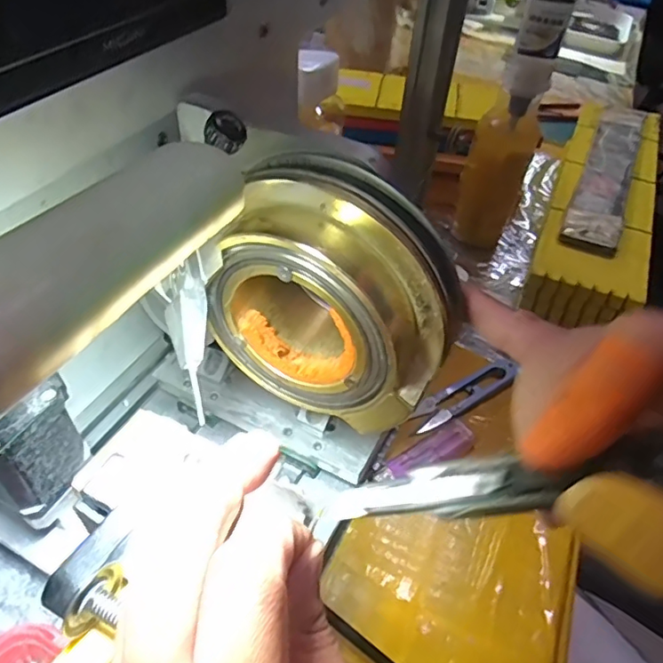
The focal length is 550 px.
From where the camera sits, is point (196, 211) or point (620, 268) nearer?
point (196, 211)

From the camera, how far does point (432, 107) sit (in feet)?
1.194

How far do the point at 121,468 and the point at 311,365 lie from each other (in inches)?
3.53

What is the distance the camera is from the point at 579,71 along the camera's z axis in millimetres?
929

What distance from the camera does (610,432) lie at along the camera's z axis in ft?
0.485

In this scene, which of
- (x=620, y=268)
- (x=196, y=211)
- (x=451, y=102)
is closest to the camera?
(x=196, y=211)

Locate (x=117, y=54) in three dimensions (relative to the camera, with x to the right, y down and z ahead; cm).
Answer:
(-8.4, -10.9, 21.5)

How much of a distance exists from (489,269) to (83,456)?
38.6cm

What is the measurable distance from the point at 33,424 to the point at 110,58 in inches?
6.14

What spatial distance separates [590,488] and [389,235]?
0.107m

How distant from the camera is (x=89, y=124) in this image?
22.3 cm

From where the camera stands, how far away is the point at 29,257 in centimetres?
8.7

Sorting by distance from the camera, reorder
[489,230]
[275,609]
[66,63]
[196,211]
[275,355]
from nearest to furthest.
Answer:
[196,211], [275,609], [66,63], [275,355], [489,230]

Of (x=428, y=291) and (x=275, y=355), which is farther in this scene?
(x=275, y=355)

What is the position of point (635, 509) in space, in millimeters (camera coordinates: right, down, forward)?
(78, 46, 141)

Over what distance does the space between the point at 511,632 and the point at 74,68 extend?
32.5 cm

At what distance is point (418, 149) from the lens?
38.5 centimetres

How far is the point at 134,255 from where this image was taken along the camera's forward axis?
99mm

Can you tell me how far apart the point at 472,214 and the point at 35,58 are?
0.411 m

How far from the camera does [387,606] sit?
293 mm

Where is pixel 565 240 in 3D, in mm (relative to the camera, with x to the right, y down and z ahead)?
(187, -73, 437)

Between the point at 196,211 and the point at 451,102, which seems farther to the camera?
the point at 451,102

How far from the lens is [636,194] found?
0.497 meters
